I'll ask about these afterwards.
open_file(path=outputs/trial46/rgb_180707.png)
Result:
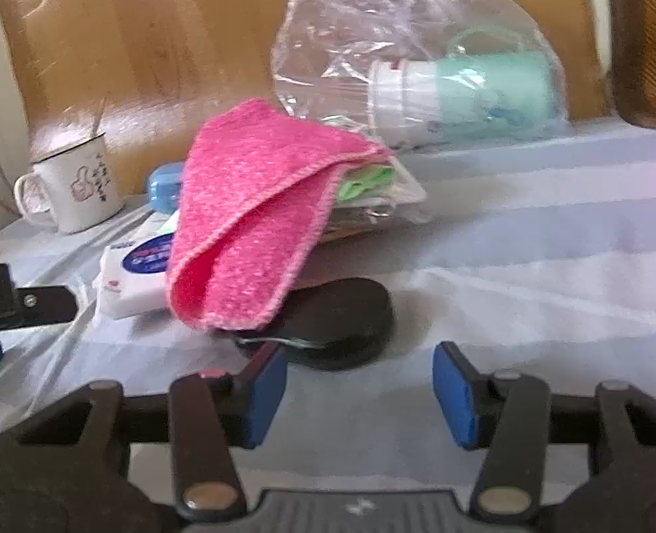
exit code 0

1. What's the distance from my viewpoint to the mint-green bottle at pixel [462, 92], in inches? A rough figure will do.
15 inches
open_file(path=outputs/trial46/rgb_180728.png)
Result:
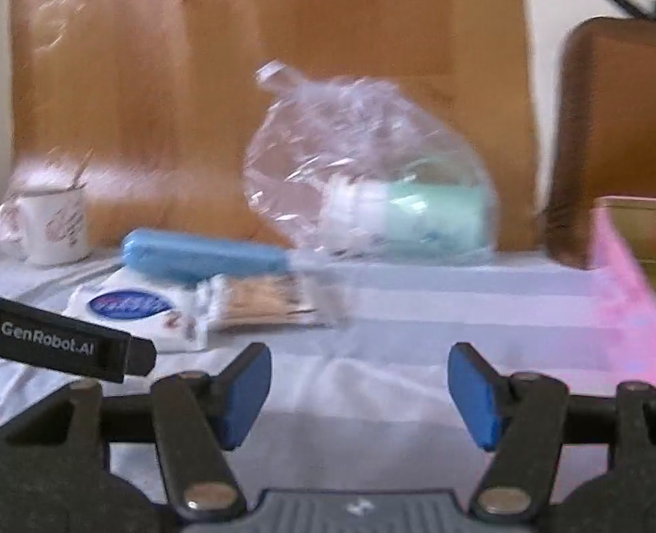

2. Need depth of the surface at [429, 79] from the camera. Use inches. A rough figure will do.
20 inches
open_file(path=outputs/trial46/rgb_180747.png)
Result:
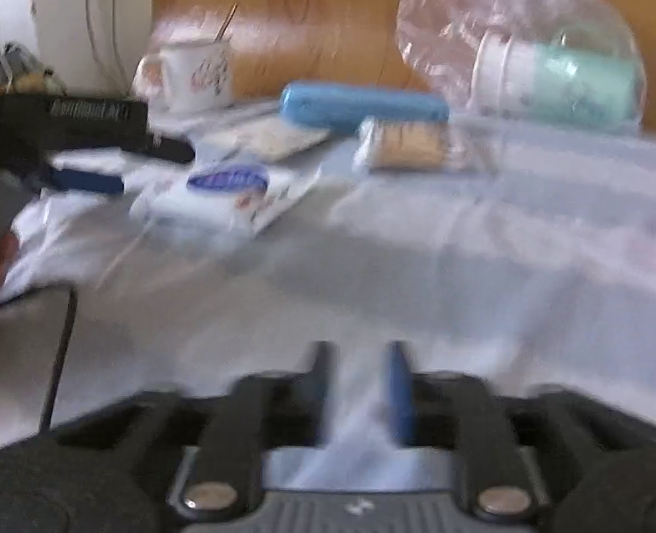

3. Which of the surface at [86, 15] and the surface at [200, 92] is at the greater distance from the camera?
the surface at [86, 15]
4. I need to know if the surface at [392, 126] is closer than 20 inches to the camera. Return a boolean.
true
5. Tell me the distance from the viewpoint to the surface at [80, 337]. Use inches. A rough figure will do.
9 inches
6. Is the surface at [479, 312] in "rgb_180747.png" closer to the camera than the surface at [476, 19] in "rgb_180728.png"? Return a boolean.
true
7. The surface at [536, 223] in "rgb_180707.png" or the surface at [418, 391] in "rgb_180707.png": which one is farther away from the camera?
the surface at [536, 223] in "rgb_180707.png"
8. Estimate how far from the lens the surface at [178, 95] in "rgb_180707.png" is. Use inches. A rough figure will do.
22 inches
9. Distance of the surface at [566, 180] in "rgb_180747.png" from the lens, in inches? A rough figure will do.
12 inches
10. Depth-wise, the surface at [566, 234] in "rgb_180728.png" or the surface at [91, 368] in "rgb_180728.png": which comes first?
the surface at [91, 368] in "rgb_180728.png"
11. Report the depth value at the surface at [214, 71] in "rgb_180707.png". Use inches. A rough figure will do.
21 inches
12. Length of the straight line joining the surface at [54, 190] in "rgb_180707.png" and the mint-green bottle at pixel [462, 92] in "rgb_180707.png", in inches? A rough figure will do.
16 inches
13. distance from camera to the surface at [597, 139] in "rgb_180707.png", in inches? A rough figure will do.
14 inches
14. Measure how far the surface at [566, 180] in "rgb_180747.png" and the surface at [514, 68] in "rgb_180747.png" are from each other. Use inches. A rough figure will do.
7 inches
